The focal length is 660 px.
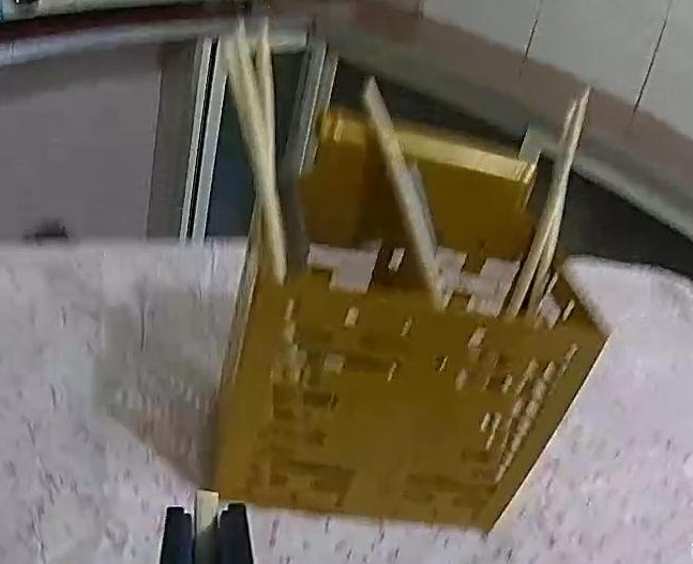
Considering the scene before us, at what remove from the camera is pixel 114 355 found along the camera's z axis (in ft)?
1.172

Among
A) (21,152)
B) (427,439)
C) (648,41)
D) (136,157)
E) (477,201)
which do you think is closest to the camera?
(427,439)

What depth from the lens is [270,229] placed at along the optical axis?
273 mm

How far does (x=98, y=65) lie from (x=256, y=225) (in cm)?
93.0

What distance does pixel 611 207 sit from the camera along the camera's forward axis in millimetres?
1149

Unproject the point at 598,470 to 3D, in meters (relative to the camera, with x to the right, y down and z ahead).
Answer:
(0.167, 0.114, 0.394)

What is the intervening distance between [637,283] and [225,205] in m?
1.021

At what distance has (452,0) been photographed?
5.771ft

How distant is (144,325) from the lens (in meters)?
0.387

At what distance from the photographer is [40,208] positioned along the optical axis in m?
1.092

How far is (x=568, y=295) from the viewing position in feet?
0.987

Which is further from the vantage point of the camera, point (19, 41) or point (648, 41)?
point (648, 41)

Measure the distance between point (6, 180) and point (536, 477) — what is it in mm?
967

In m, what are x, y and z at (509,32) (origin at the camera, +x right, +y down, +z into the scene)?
(0.471, -0.685, 1.703)

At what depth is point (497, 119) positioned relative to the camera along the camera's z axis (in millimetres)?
1210

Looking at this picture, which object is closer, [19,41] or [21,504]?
[21,504]

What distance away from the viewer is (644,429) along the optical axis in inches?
17.40

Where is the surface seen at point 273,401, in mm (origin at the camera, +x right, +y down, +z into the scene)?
(-29, 49, 267)

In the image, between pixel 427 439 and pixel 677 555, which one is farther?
pixel 677 555

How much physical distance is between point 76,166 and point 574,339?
1.065m

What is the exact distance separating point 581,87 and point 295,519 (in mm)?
1478

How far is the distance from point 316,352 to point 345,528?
0.351 ft

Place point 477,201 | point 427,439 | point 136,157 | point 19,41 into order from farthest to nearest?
point 136,157, point 19,41, point 477,201, point 427,439
